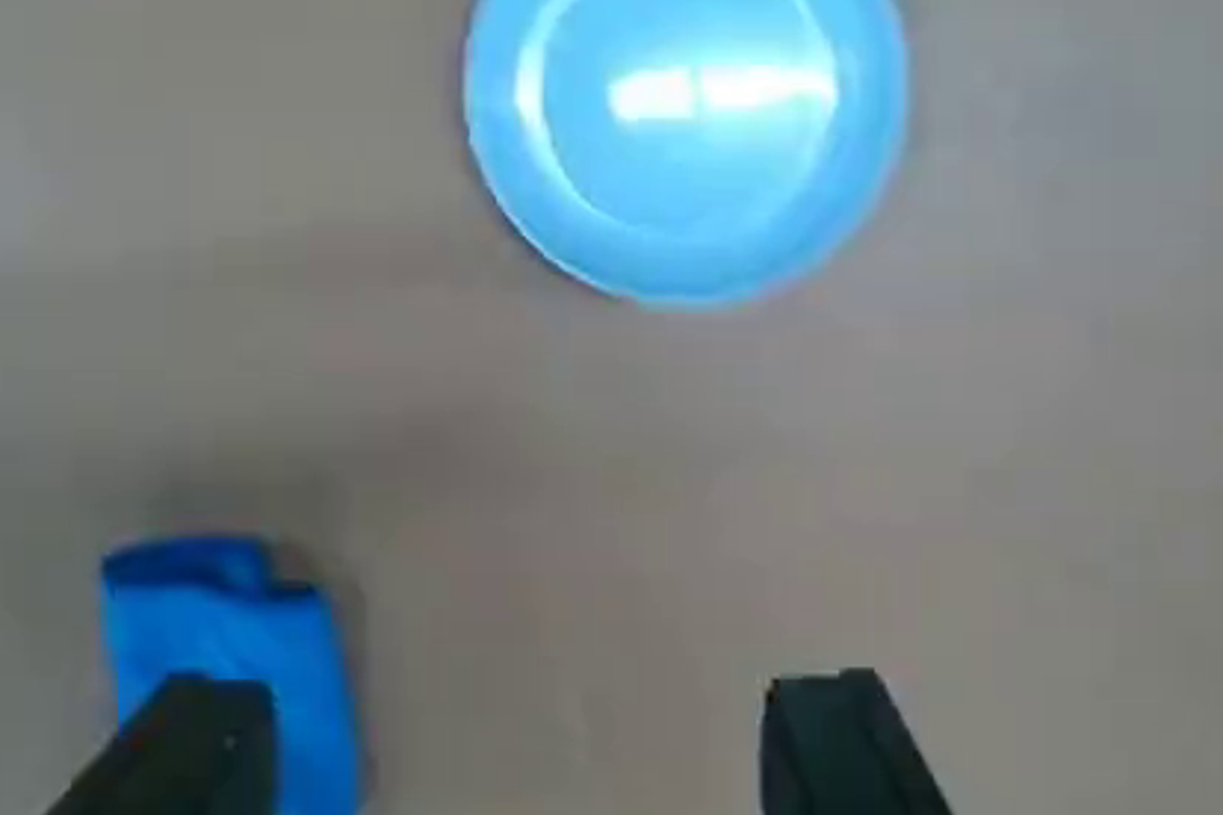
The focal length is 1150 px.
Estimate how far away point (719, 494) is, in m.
0.567
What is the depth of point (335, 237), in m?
0.547
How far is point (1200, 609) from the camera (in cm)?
57.6
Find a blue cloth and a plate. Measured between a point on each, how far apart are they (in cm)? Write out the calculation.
Blue cloth: pixel (193, 603), depth ≈ 53.8 cm
Plate: pixel (686, 45), depth ≈ 52.7 cm
Gap in the image plane ≈ 34.9 cm
Depth gap = 53.8 − 52.7 = 1.1 cm
Distance = √(gap in the image plane² + depth gap²) = √(34.9² + 1.1²) = 34.9 cm
